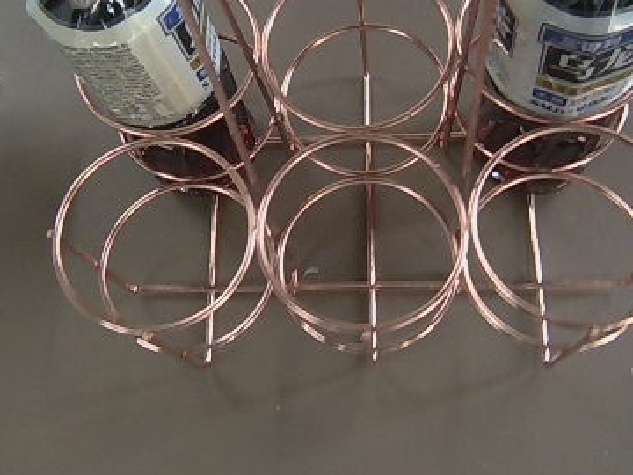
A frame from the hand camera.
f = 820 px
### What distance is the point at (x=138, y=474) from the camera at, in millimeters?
Looks like 431mm.

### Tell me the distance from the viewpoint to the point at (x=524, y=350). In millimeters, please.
I'd estimate 427mm.

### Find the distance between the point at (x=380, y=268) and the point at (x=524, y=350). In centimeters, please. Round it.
Roughly 9cm.

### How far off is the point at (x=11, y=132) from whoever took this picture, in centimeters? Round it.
It's 50cm away.

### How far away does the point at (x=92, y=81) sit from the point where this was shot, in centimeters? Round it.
I'd say 32cm.

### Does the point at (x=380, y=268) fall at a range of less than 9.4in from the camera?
no

